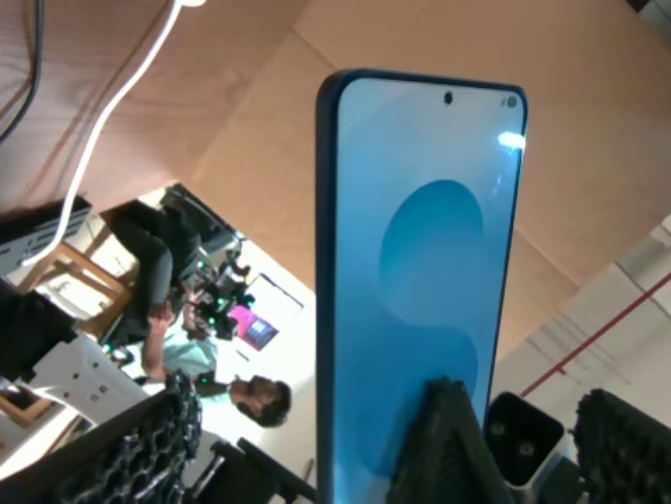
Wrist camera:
the phone at pixel column 421, row 133 separation from fingertips = 7.1 centimeters
